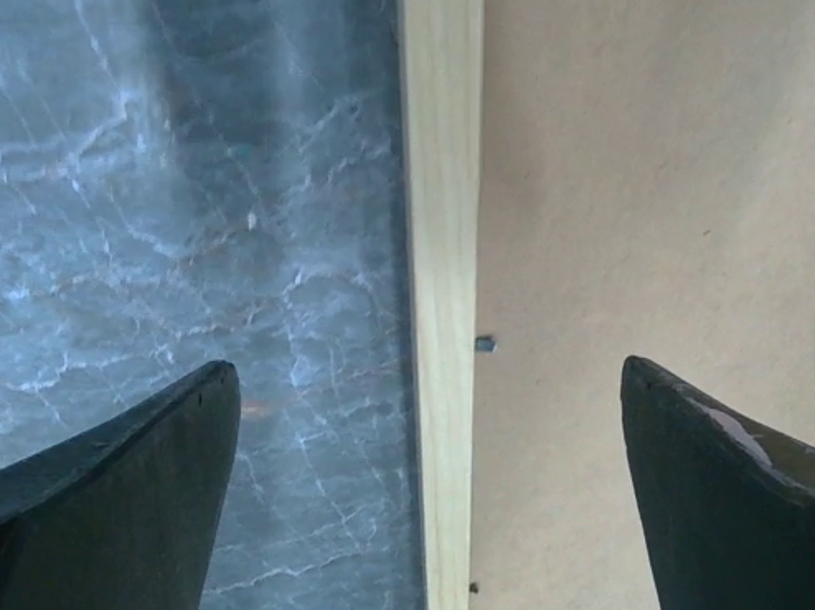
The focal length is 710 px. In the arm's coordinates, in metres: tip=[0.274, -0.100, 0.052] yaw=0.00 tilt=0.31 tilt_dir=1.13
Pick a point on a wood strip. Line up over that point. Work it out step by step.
Wood strip: pixel (442, 83)
Spot straight below the gripper: (410, 288)
Gap right in the picture: about 0.009 m
Gap up in the picture: about 0.051 m
Picture right, in the arm's axes = (cos(yaw), sin(yaw)) = (cos(0.00), sin(0.00)) = (1.000, 0.000)
Picture up, in the arm's axes = (-sin(yaw), cos(yaw)) = (0.000, 1.000)
Move = gap right * picture right + gap up * picture up = 0.009 * (1.000, 0.000) + 0.051 * (0.000, 1.000) = (0.009, 0.051) m
New position = tip + move = (0.274, -0.100) + (0.009, 0.051) = (0.283, -0.049) m
Length of the move = sqrt(0.009^2 + 0.051^2) = 0.052 m
Lined up to begin with (within 0.02 m)? 0.052 >= 0.02, so no
